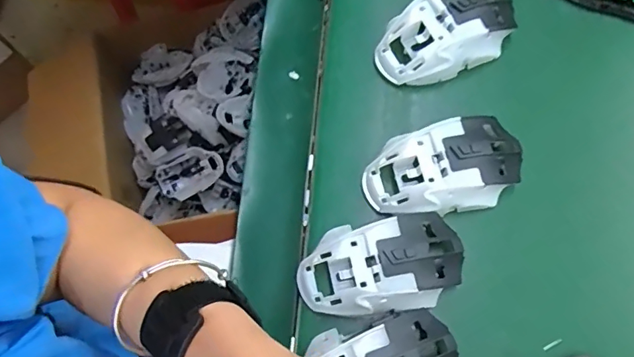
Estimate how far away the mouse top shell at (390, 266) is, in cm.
33.3
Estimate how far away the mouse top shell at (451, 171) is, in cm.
35.0
